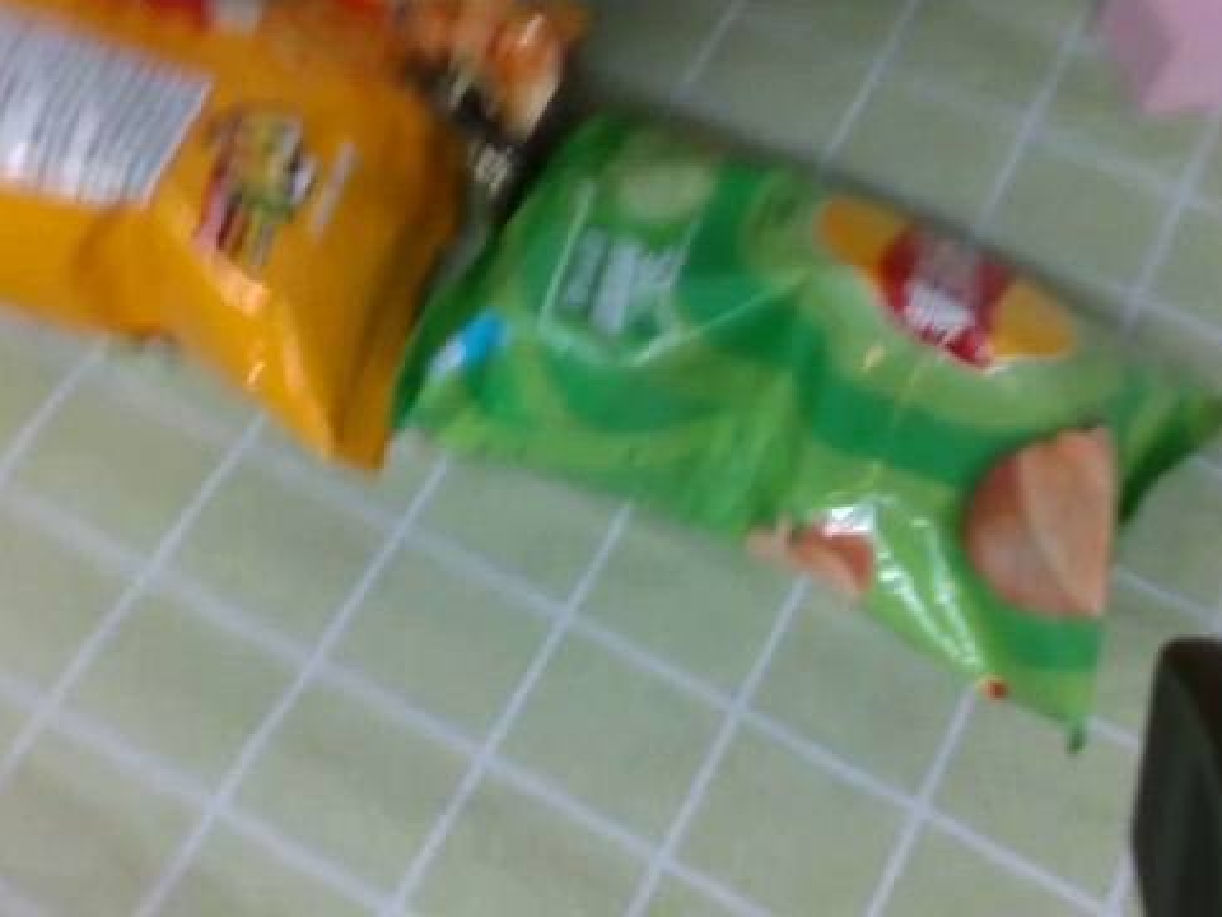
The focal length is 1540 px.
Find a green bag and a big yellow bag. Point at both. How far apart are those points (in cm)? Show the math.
Green bag: at (709, 337), depth ≈ 34.2 cm
Big yellow bag: at (92, 138), depth ≈ 36.3 cm
Offset across the image ≈ 15.0 cm
Depth offset = 36.3 − 34.2 = 2.1 cm
Distance = √(offset across the image² + depth offset²) = √(15.0² + 2.1²) = 15.1 cm
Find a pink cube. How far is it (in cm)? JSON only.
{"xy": [1195, 14], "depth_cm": 44.9}
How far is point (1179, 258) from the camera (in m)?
0.450
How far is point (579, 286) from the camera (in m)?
0.344
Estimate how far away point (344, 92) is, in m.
0.396
